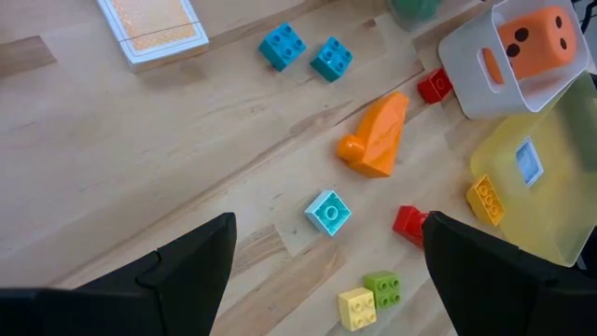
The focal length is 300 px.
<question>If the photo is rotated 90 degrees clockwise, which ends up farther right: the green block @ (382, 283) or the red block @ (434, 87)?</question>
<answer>the red block</answer>
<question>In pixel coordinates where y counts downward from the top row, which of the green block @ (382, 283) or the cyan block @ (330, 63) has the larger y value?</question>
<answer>the green block</answer>
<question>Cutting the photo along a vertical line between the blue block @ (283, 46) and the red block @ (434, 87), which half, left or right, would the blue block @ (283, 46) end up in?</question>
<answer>left</answer>
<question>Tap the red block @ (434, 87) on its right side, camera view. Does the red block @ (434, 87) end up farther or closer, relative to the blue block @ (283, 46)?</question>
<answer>closer</answer>
